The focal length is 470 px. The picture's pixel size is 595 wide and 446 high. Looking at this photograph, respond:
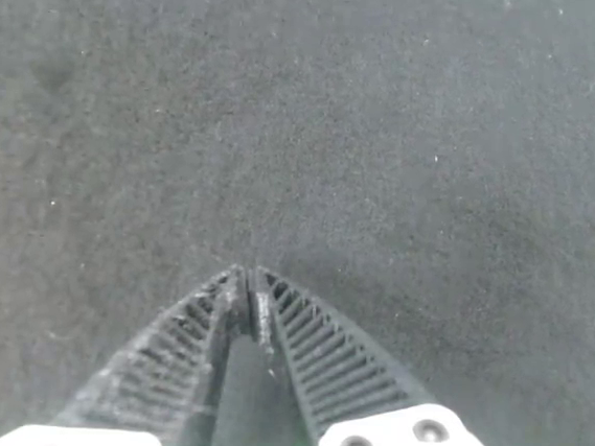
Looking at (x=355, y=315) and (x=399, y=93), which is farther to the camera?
(x=399, y=93)

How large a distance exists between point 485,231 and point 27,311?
0.155 meters

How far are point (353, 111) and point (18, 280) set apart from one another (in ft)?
0.409

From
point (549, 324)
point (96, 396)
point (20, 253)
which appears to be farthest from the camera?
point (549, 324)

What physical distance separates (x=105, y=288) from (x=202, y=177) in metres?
0.047

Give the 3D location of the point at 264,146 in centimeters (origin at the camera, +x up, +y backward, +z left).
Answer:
(2.7, -16.6, 1.2)

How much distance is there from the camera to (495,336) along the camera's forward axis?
16.8 cm

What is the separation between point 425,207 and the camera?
0.174 m

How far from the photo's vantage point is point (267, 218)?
6.27 inches

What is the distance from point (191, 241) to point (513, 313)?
116 millimetres

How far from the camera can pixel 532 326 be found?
17.2 centimetres

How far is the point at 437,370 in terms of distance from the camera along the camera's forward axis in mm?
160

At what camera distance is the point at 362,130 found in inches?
6.95

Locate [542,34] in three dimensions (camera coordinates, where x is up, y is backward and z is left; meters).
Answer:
(0.082, -0.209, -0.106)

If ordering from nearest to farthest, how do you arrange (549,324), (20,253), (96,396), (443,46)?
(96,396) < (20,253) < (549,324) < (443,46)

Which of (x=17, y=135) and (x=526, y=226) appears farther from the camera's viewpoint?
(x=526, y=226)

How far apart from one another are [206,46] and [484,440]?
0.539 ft

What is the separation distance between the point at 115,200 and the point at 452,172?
0.121 metres

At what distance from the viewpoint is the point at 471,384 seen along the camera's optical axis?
6.36 inches

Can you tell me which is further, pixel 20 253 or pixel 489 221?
pixel 489 221

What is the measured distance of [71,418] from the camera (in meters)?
0.081

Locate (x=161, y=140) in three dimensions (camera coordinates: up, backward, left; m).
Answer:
(0.028, -0.158, 0.045)

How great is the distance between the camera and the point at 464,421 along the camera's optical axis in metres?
0.158
